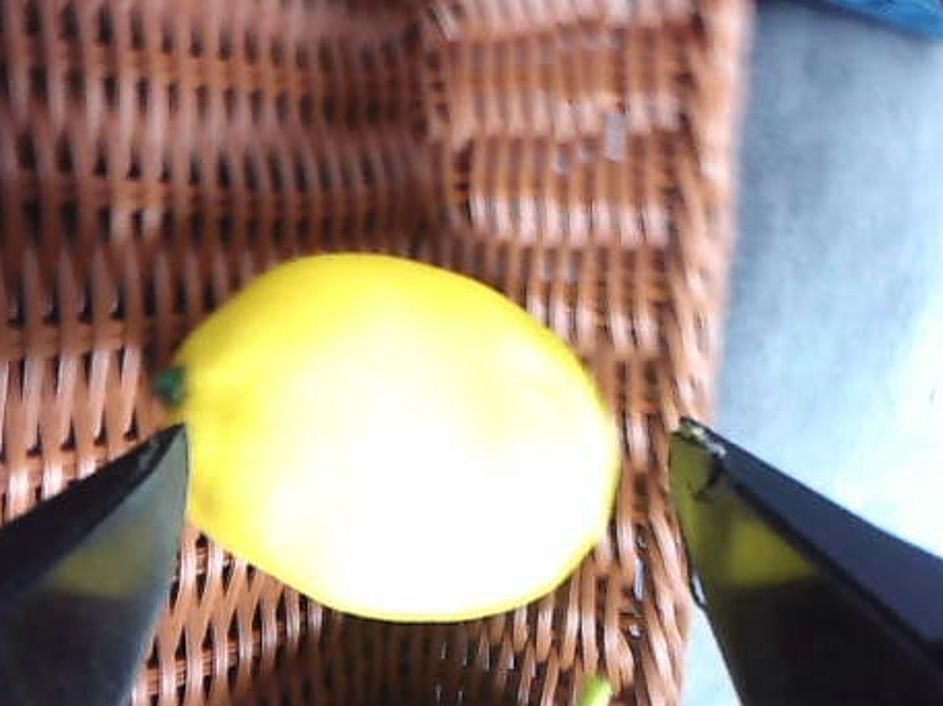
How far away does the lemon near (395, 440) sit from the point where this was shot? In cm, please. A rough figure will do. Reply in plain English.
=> The z-distance from the camera to the lemon near (395, 440) is 13 centimeters.
